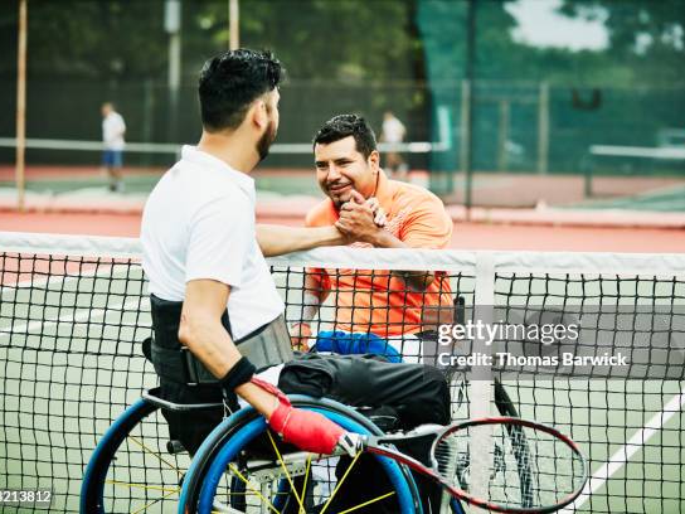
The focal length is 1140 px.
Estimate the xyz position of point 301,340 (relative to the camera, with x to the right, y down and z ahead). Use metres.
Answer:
(-0.16, 0.33, 4.44)

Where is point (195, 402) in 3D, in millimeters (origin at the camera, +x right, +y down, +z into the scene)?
(-445, 441, 3458)

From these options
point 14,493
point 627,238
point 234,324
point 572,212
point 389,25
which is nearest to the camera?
point 234,324

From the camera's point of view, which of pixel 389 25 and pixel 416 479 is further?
pixel 389 25

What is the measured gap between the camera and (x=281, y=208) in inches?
859

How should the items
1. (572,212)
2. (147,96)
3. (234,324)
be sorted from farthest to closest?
(147,96) > (572,212) > (234,324)

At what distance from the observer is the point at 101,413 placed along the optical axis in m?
6.37

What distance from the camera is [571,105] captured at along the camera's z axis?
23033 mm

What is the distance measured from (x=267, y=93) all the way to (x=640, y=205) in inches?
698

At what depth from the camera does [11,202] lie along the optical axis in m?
21.8

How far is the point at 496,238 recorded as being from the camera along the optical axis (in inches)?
676

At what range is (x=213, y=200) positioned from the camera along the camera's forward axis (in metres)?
3.19

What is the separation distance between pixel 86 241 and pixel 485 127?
786 inches

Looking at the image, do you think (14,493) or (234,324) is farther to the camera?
(14,493)

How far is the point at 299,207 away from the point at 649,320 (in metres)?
17.5

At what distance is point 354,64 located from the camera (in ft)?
116

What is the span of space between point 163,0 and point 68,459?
30668 millimetres

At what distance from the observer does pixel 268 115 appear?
3385 mm

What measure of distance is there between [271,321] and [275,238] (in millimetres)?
530

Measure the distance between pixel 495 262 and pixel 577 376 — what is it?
56 centimetres

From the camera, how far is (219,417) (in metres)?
3.50

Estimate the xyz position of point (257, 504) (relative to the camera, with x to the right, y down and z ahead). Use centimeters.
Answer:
(-28, 81, 374)

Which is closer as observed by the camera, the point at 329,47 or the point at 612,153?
the point at 612,153
